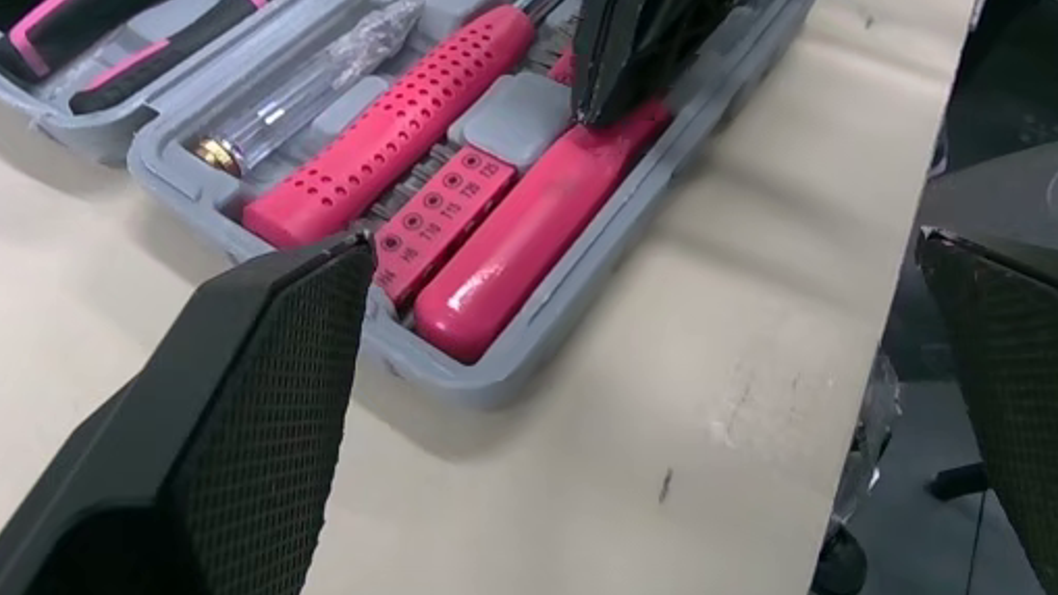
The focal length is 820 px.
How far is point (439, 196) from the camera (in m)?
0.198
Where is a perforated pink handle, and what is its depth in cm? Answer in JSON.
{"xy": [323, 196], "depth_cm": 19.6}
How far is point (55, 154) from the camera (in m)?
0.216
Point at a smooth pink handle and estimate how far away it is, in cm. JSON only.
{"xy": [485, 286], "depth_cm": 17.9}
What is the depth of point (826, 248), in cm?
20.2
